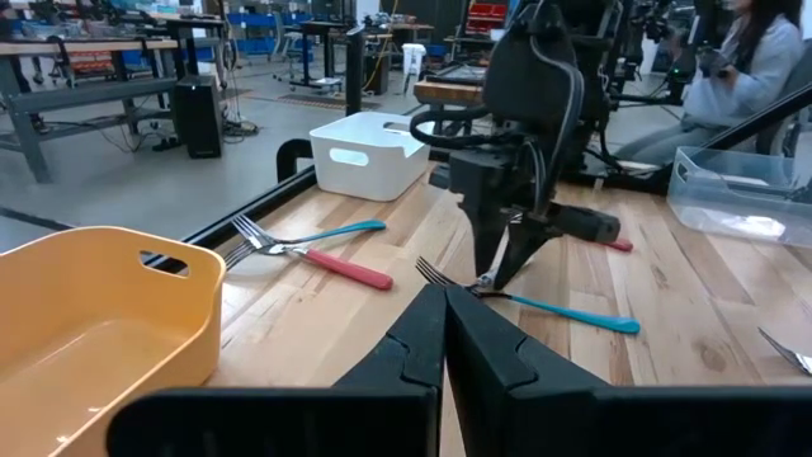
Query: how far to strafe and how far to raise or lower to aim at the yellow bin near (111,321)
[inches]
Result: 9.3 in to the left / 4.4 in down.
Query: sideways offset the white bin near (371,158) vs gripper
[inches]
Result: 2.4 in to the left.
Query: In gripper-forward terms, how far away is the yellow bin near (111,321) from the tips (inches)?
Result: Approximately 6.6 in.
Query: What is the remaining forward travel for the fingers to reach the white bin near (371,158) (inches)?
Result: Approximately 17.4 in.
